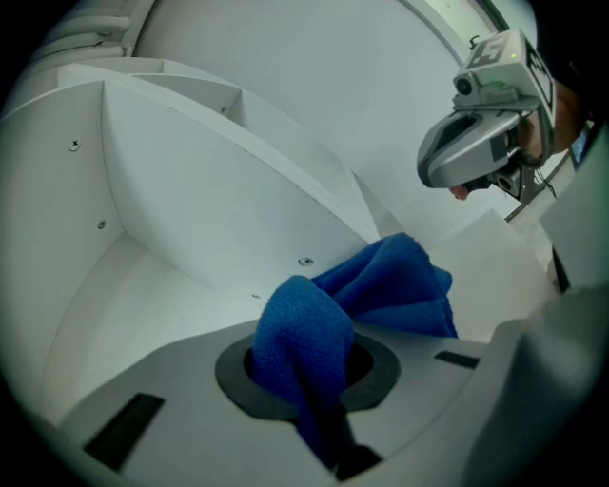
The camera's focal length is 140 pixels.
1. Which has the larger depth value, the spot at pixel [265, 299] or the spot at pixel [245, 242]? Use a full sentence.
Of the two, the spot at pixel [265, 299] and the spot at pixel [245, 242], the farther is the spot at pixel [265, 299].
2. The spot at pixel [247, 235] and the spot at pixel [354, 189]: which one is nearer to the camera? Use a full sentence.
The nearer to the camera, of the spot at pixel [247, 235] and the spot at pixel [354, 189], is the spot at pixel [247, 235].
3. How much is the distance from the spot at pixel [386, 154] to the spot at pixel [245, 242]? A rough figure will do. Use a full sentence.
The direct distance between the spot at pixel [386, 154] and the spot at pixel [245, 242] works out to 40 cm.
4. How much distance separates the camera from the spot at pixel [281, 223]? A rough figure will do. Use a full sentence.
In this image, the depth of the spot at pixel [281, 223] is roughly 11 cm.
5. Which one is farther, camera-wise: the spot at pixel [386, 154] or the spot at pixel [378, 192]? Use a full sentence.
Between the spot at pixel [386, 154] and the spot at pixel [378, 192], the object deeper in the scene is the spot at pixel [378, 192].
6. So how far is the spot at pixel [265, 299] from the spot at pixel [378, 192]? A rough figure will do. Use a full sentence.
As the crow flies, the spot at pixel [265, 299] to the spot at pixel [378, 192] is 40 cm.
